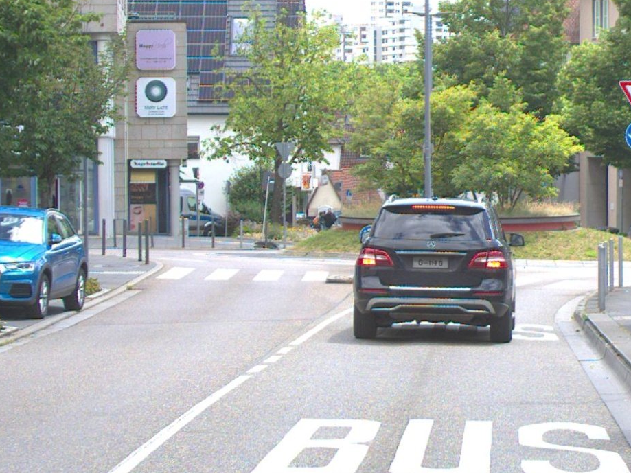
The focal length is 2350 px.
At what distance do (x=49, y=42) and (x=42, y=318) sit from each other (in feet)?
24.2

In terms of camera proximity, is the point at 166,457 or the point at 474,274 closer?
the point at 166,457

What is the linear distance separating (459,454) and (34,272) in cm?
1917

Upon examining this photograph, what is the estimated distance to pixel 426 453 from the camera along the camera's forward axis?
15.4 meters

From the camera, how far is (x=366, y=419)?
18161 millimetres

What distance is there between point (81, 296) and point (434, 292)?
31.4 ft

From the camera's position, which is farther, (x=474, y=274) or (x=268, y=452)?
(x=474, y=274)

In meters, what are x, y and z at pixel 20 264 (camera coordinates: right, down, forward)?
(-4.24, 0.40, 33.92)

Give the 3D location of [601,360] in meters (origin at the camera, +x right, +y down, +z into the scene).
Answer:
(3.18, 1.37, 26.03)

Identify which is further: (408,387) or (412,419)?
(408,387)

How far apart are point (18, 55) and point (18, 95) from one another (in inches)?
25.1

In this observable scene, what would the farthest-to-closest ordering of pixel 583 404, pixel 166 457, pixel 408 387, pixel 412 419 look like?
pixel 408 387, pixel 583 404, pixel 412 419, pixel 166 457

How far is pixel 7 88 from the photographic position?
30570 mm

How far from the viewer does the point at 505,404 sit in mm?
19688

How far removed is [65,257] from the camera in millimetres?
34712

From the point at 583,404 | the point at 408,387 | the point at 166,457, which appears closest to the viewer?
the point at 166,457

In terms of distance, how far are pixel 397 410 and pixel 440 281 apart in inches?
342

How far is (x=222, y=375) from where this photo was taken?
2320cm

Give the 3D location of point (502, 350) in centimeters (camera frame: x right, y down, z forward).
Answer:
(221, 133, 2765)

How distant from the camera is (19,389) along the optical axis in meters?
21.5

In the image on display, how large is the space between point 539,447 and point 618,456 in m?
0.65

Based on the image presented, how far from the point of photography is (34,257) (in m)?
34.2

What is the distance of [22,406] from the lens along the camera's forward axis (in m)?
19.7
